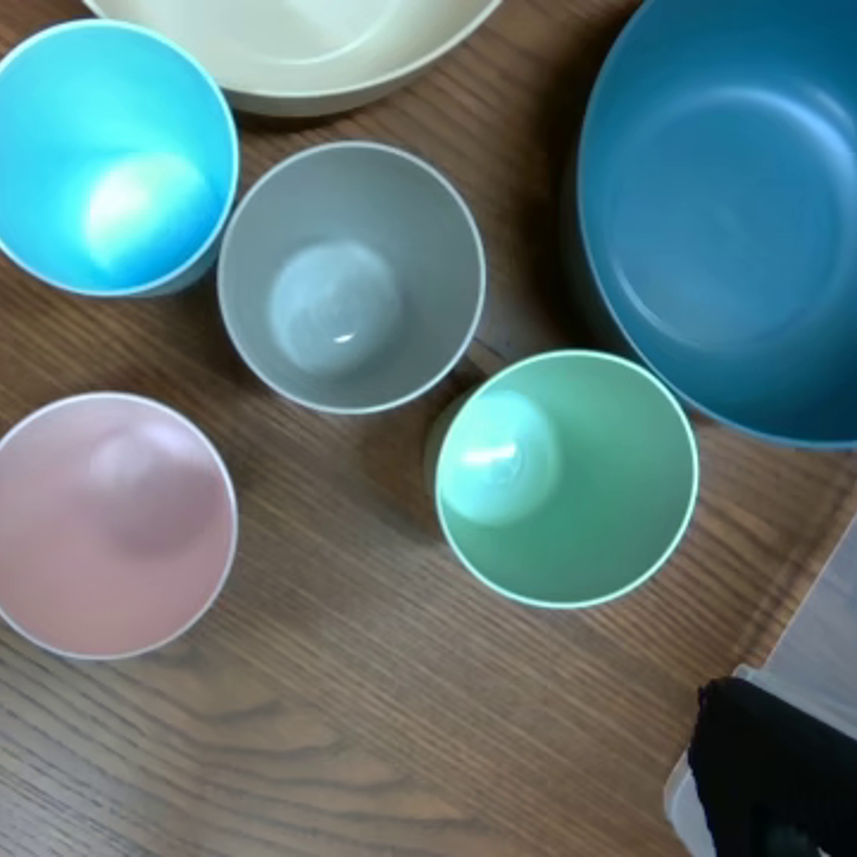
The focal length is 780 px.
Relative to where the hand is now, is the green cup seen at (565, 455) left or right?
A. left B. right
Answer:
B. right
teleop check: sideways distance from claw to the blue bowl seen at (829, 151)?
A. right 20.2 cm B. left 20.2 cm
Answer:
A. right 20.2 cm
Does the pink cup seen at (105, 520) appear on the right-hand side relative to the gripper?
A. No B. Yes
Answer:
A. No
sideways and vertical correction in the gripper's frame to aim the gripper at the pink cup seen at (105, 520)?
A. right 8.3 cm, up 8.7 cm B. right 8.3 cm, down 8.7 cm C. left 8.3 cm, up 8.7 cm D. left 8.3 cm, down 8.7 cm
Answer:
D. left 8.3 cm, down 8.7 cm
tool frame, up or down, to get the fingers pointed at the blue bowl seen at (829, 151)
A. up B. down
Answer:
A. up
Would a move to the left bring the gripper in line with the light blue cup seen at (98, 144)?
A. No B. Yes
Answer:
B. Yes
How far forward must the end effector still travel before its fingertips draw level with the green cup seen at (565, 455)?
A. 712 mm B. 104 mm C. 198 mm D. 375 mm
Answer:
C. 198 mm
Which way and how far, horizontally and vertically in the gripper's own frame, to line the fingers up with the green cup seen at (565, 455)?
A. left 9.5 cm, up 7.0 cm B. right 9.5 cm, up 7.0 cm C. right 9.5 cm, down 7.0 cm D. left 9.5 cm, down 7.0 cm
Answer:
C. right 9.5 cm, down 7.0 cm
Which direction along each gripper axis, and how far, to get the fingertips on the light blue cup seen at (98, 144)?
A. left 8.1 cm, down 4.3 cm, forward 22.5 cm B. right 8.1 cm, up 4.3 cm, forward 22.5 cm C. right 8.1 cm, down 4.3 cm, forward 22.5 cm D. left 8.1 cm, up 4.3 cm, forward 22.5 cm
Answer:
D. left 8.1 cm, up 4.3 cm, forward 22.5 cm
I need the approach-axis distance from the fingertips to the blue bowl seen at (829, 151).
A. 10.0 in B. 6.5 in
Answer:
A. 10.0 in
